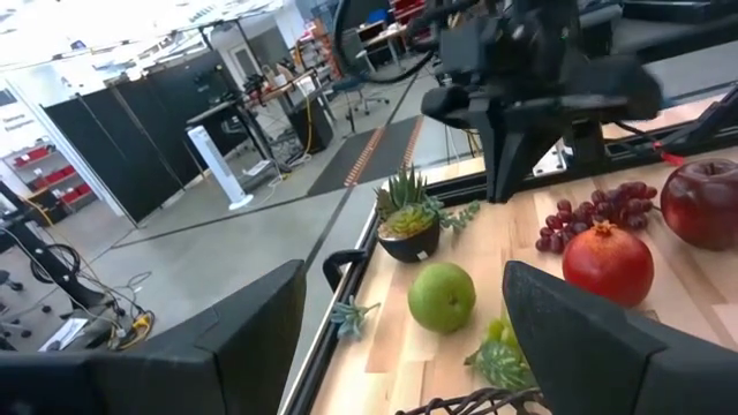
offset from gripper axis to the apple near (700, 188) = right: 316 millimeters / down: 49 millimeters
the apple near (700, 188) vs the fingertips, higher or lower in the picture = higher
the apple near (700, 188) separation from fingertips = 410 millimeters
